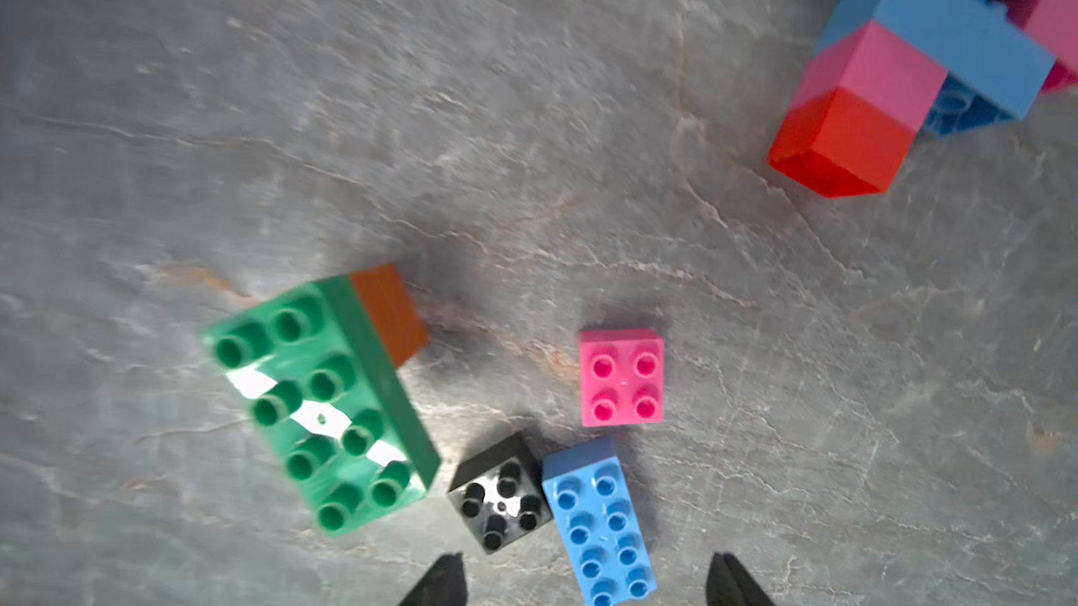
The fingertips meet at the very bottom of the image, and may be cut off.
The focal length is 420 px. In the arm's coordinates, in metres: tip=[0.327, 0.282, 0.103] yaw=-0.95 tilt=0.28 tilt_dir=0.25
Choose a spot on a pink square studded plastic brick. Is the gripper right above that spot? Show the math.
Pink square studded plastic brick: pixel (619, 356)
Spot straight below the gripper: (563, 422)
Error right in the picture ~ 0.020 m
Error up in the picture ~ 0.031 m
Picture right, in the arm's axes = (cos(yaw), sin(yaw)) = (cos(-0.95), sin(-0.95)) = (0.582, -0.813)
Picture up, in the arm's axes = (-sin(yaw), cos(yaw)) = (0.813, 0.582)
Move = error right * picture right + error up * picture up = 0.020 * (0.582, -0.813) + 0.031 * (0.813, 0.582) = (0.037, 0.002) m
Target = tip + move = (0.327, 0.282) + (0.037, 0.002) = (0.364, 0.284) m
Length of the move = sqrt(0.037**2 + 0.002**2) = 0.037 m
Lined up (within 0.02 m)? 0.037 >= 0.02, so no
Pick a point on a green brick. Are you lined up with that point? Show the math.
Green brick: pixel (300, 350)
Spot straight below the gripper: (563, 422)
Error right in the picture ~ -0.072 m
Error up in the picture ~ 0.044 m
Picture right, in the arm's axes = (cos(yaw), sin(yaw)) = (cos(-0.95), sin(-0.95)) = (0.582, -0.813)
Picture up, in the arm's axes = (-sin(yaw), cos(yaw)) = (0.813, 0.582)
Move = error right * picture right + error up * picture up = -0.072 * (0.582, -0.813) + 0.044 * (0.813, 0.582) = (-0.006, 0.084) m
Target = tip + move = (0.327, 0.282) + (-0.006, 0.084) = (0.321, 0.366) m
Length of the move = sqrt((-0.006)**2 + 0.084**2) = 0.084 m
Lined up (within 0.02 m)? 0.084 >= 0.02, so no
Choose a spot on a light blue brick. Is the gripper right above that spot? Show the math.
Light blue brick: pixel (585, 487)
Spot straight below the gripper: (563, 422)
Error right in the picture ~ 0.008 m
Error up in the picture ~ -0.019 m
Picture right, in the arm's axes = (cos(yaw), sin(yaw)) = (cos(-0.95), sin(-0.95)) = (0.582, -0.813)
Picture up, in the arm's axes = (-sin(yaw), cos(yaw)) = (0.813, 0.582)
Move = error right * picture right + error up * picture up = 0.008 * (0.582, -0.813) + (-0.019) * (0.813, 0.582) = (-0.011, -0.018) m
Target = tip + move = (0.327, 0.282) + (-0.011, -0.018) = (0.316, 0.264) m
Length of the move = sqrt((-0.011)**2 + (-0.018)**2) = 0.021 m
Lined up (within 0.02 m)? 0.021 >= 0.02, so no
